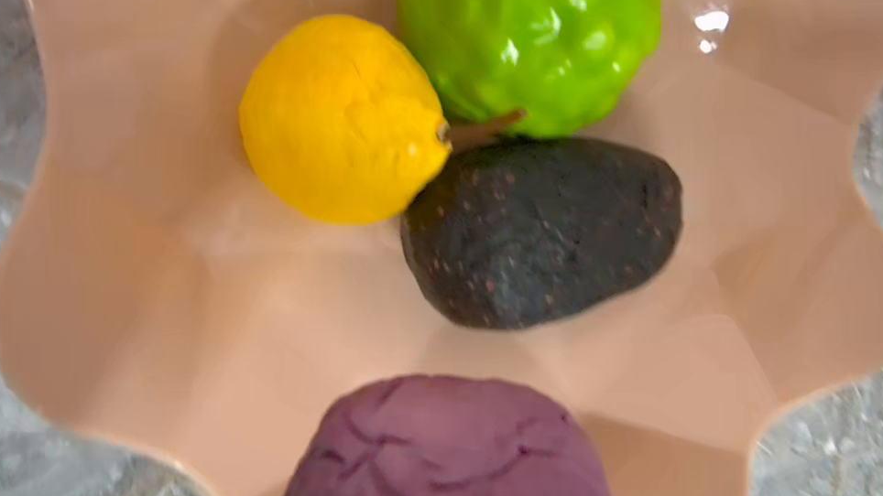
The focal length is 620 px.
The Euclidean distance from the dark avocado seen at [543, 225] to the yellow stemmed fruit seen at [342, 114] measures 6 centimetres.
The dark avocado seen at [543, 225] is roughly 5 centimetres across.
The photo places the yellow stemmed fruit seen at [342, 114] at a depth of 15 centimetres.
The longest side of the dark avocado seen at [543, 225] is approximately 8 centimetres.
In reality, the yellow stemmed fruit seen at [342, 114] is 5 centimetres wide.
